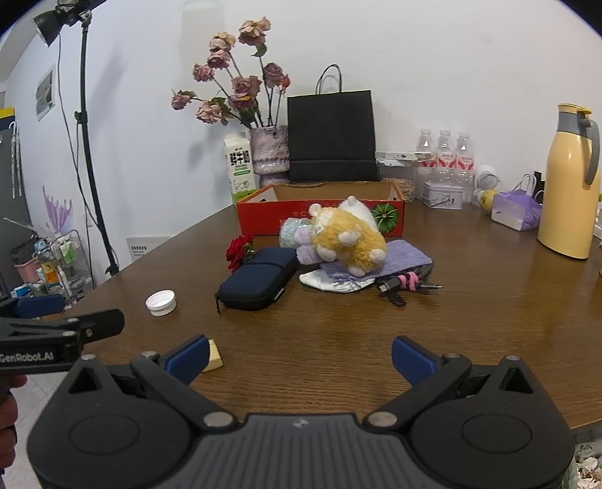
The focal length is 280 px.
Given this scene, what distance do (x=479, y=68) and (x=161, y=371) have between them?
1008 mm

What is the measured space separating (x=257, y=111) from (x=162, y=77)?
580 mm

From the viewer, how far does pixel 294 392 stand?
8.39 inches

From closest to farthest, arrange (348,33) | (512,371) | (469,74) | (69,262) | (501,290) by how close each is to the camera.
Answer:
(512,371)
(501,290)
(469,74)
(348,33)
(69,262)

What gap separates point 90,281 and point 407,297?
76.43 inches

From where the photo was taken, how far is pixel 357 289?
1.107ft

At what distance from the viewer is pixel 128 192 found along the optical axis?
1140 millimetres

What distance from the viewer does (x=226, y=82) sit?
2.643 feet

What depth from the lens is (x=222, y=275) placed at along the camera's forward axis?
416 millimetres

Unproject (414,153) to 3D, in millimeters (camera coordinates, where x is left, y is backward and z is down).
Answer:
(-293, -638, -307)

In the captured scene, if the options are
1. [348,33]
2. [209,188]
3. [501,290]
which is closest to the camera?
[501,290]

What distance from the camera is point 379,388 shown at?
0.207 metres

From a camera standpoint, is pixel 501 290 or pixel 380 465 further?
pixel 501 290

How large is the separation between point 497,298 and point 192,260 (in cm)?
49.3

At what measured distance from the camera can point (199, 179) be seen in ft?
3.318

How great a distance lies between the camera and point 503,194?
52.8 centimetres

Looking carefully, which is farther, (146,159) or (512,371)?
(146,159)

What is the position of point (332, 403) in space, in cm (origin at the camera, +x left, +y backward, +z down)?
(-2.4, -20.0, 10.2)

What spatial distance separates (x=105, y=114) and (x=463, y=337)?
1.605 meters

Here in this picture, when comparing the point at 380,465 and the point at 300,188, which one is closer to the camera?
the point at 380,465

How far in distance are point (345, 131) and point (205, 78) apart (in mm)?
450

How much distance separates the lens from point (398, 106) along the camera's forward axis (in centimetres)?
70.7

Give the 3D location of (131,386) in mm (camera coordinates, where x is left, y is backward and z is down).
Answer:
(55, -73, 37)
